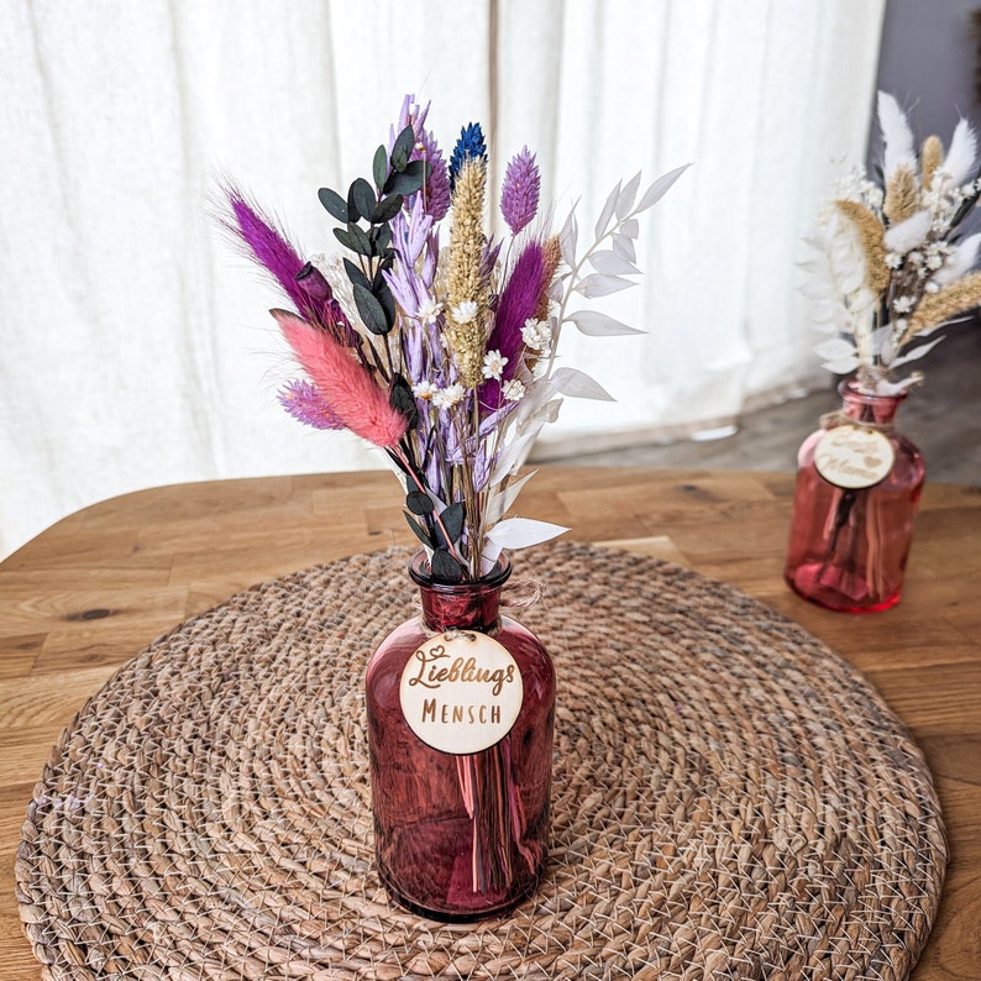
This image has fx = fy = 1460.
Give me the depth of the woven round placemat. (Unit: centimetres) About 64.6 cm
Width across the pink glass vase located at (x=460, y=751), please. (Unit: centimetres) About 7.0 cm
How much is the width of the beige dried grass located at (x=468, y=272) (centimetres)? About 1.3 cm
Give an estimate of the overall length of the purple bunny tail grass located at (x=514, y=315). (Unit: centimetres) About 6.0 cm
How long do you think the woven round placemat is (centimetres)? About 39.1 cm
